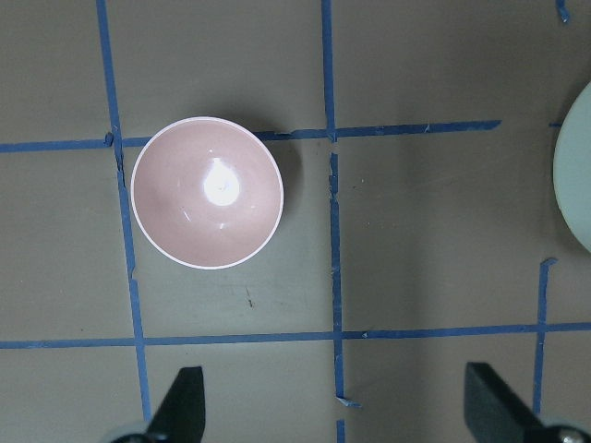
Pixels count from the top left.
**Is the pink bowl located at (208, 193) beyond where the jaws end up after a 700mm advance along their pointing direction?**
Nope.

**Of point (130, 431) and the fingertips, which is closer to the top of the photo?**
The fingertips.

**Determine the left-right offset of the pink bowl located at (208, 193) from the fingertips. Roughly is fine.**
Left: 11cm.

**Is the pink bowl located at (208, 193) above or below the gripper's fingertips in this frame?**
Above.

